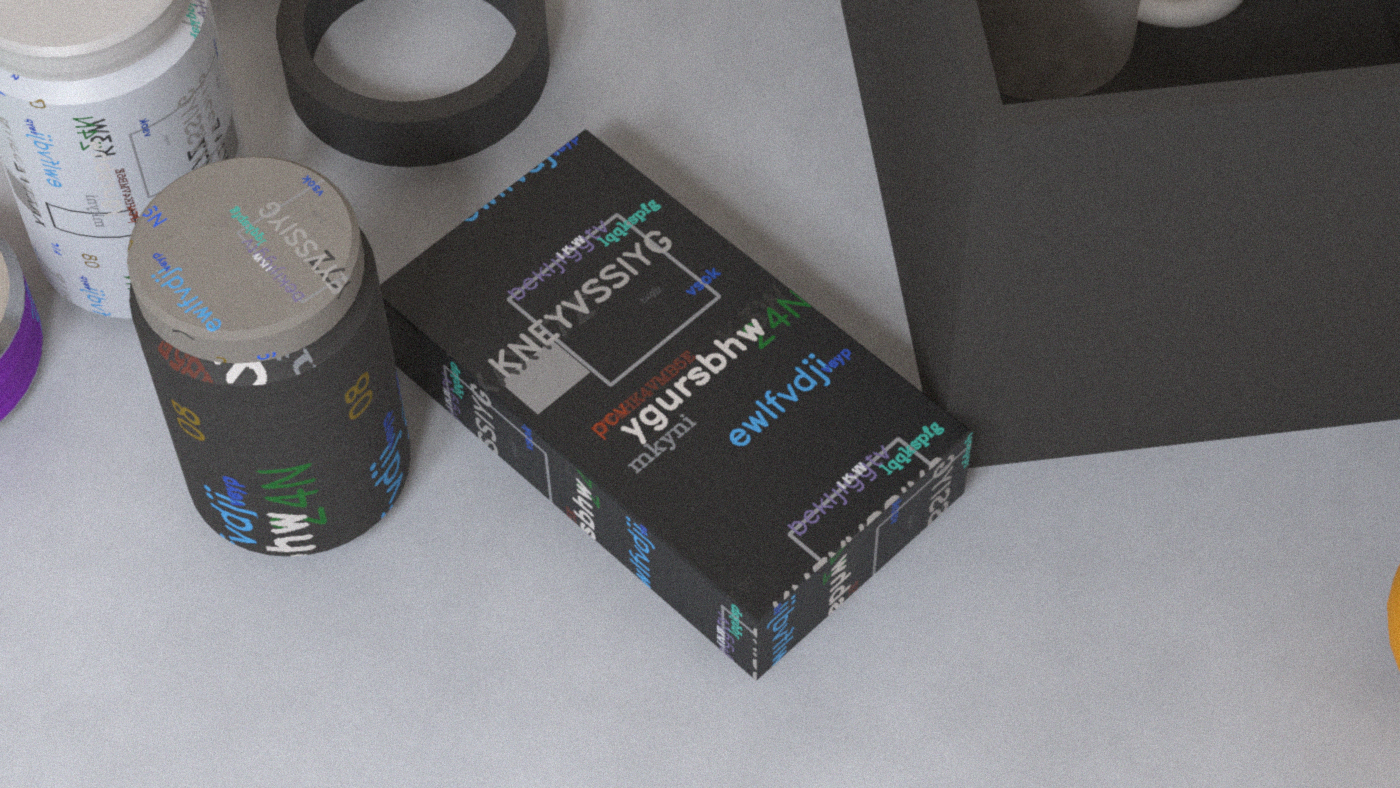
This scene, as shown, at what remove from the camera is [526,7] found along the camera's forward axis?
92.2cm

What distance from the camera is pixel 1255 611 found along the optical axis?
809 mm

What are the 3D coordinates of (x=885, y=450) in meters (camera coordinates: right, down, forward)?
(0.057, 0.017, 0.800)

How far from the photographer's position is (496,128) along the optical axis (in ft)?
2.995

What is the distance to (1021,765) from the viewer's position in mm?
781

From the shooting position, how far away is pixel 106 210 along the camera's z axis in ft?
2.698

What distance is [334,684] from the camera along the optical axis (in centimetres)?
79.9

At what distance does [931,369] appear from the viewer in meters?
0.832

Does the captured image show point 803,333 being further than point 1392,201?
Yes

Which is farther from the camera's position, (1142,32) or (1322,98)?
(1142,32)

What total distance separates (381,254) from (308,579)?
0.129 m

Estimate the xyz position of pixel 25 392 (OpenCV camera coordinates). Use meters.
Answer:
(-0.221, 0.000, 0.855)

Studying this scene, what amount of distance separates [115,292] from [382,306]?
0.428 ft

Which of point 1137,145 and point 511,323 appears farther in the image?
point 511,323

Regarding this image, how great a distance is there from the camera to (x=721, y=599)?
0.776 metres

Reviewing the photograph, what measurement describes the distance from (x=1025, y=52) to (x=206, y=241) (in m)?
0.308

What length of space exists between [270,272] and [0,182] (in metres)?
0.217
